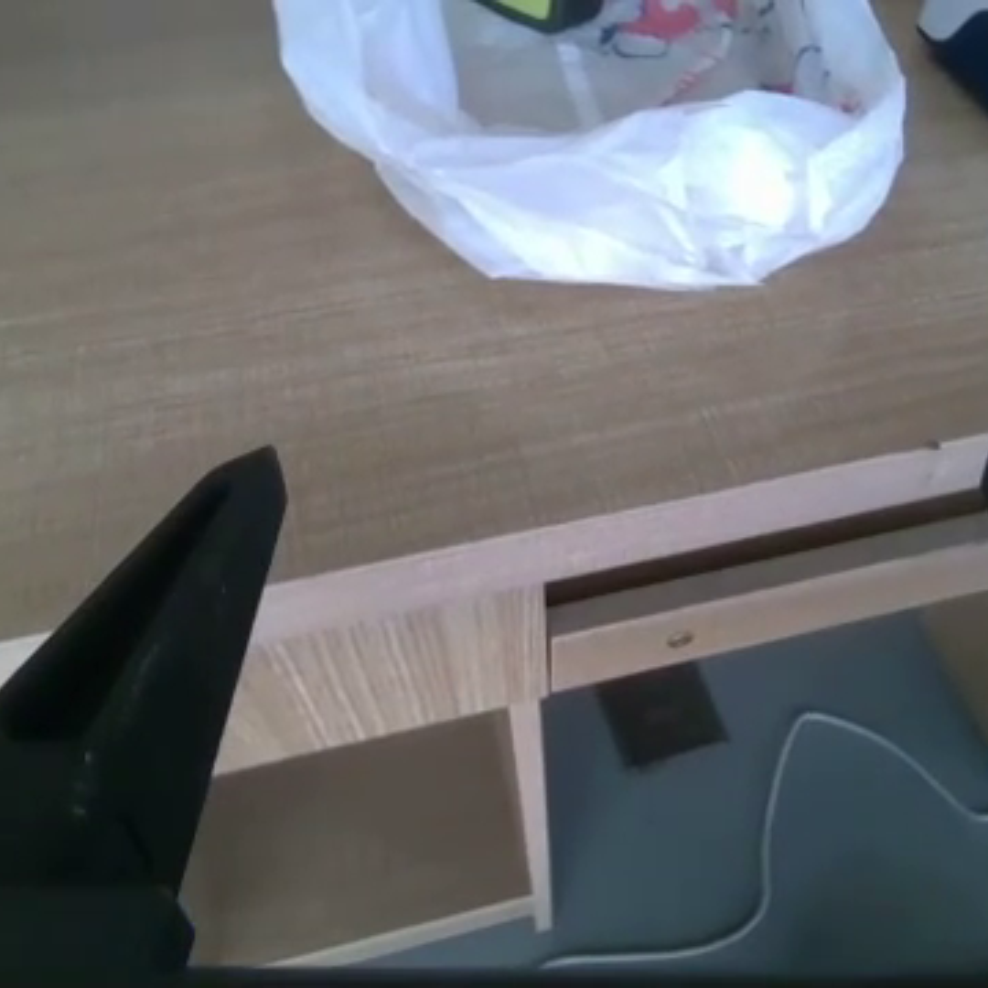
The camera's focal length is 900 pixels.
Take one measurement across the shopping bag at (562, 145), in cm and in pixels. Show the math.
Actual size ≈ 18.9 cm
Endpoints: (341, 145), (904, 145)
Size in pixels = 904 - 341 = 563 px
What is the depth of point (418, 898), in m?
0.73
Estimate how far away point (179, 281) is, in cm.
31.8
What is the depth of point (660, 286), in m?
0.29
